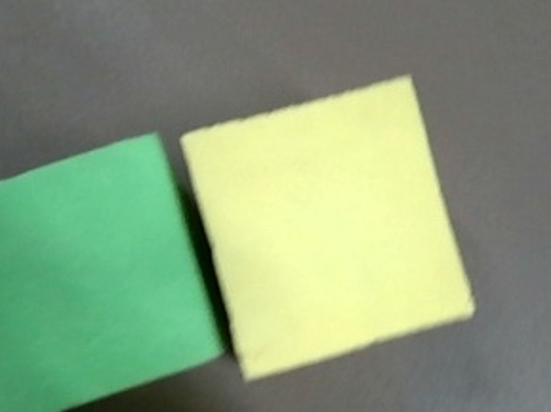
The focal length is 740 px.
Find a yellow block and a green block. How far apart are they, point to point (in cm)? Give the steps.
Yellow block: pixel (317, 193), depth ≈ 18.6 cm
Green block: pixel (81, 298), depth ≈ 18.3 cm
Gap across the image ≈ 6.5 cm
Depth gap = 18.6 − 18.3 = 0.3 cm
Straight-line distance = √(gap across the image² + depth gap²) = √(6.5² + 0.3²) = 6.5 cm
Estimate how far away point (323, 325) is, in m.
0.185
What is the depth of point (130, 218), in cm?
18.5
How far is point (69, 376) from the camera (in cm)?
18.2
